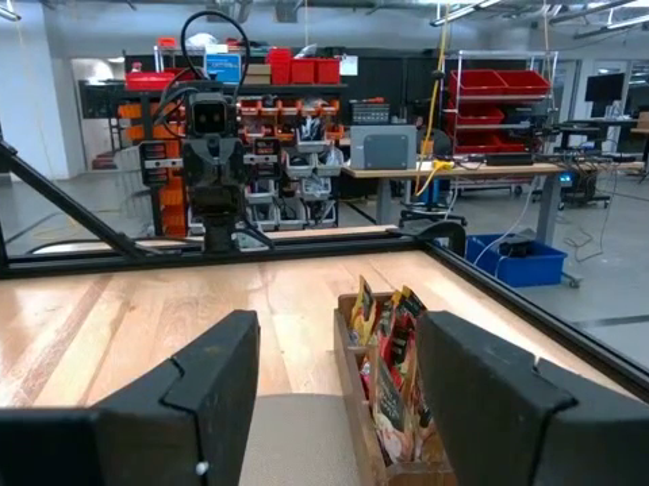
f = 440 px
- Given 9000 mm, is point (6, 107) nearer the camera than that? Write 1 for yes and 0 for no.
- 1
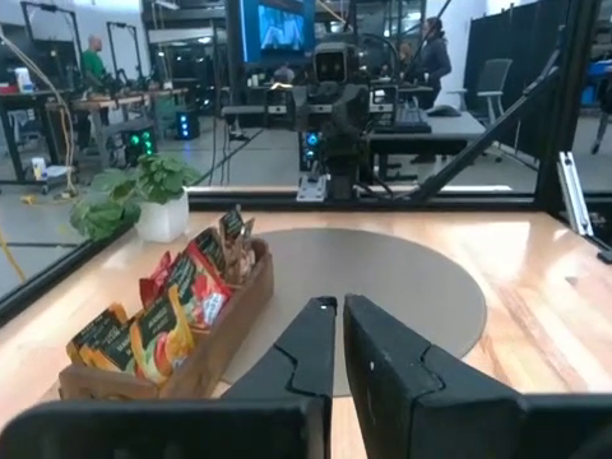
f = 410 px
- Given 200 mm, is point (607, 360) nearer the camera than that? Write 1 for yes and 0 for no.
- 0
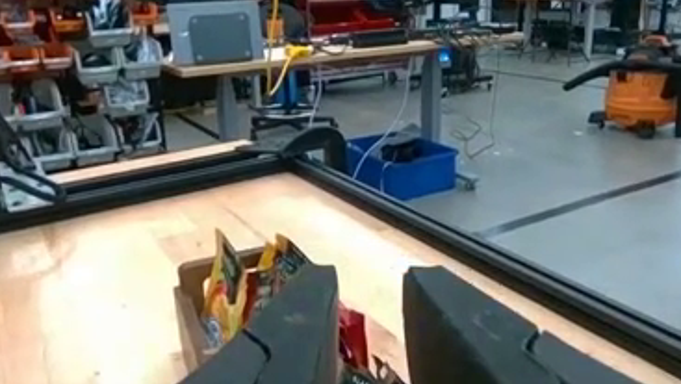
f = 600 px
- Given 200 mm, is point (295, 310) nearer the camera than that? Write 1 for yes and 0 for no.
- 1
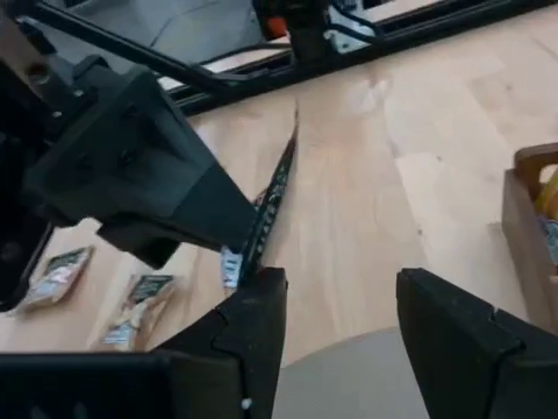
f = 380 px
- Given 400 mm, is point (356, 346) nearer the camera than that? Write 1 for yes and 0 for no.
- 1
